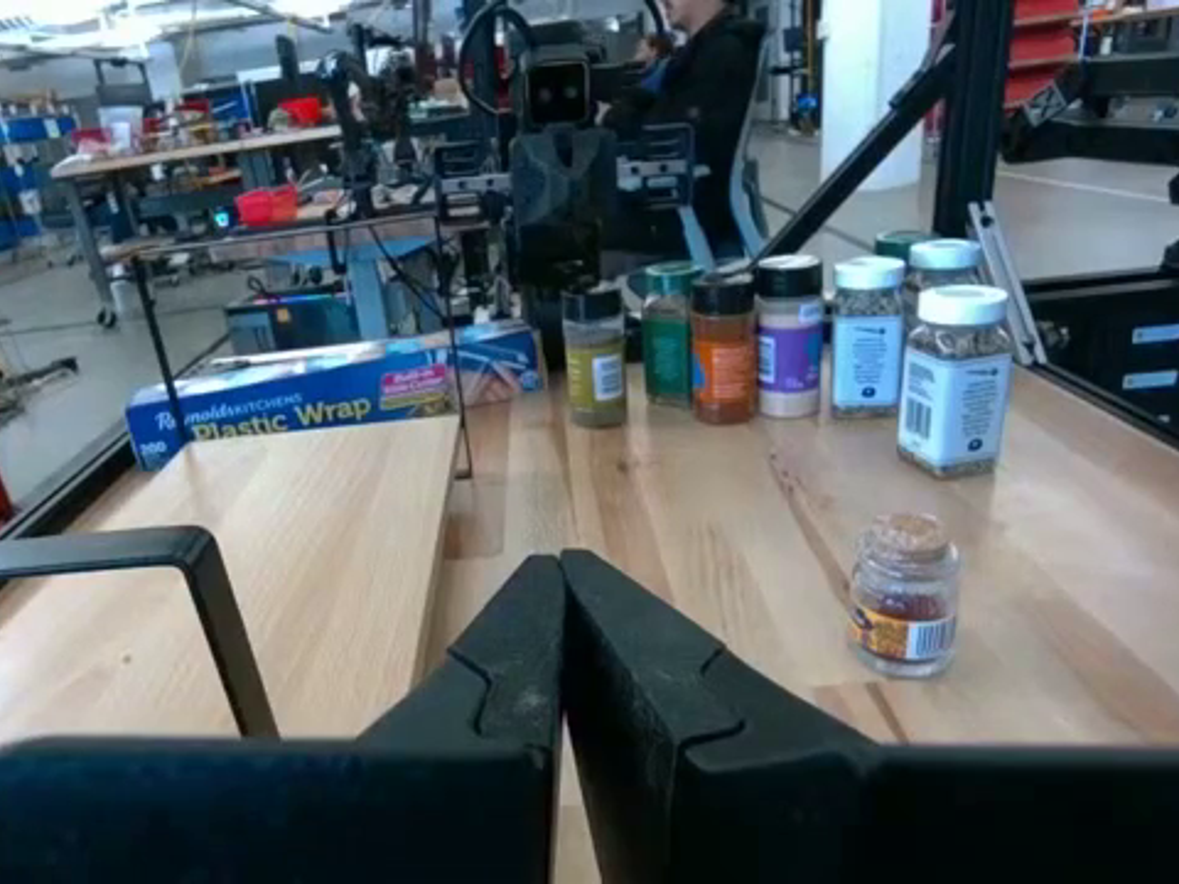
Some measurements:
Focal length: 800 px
Grasp planning: width of the orange-filled jar located at (720, 293)? Tell me briefly.
About 4.3 cm, judging by the image.
need distance the green-lidded jar located at (666, 330) to the orange-filled jar located at (720, 293)
Tell me briefly.
They're about 6.2 cm apart.
What is the maximum extent of the orange-filled jar located at (720, 293)? Tell me briefly.
Estimated 10.8 cm.
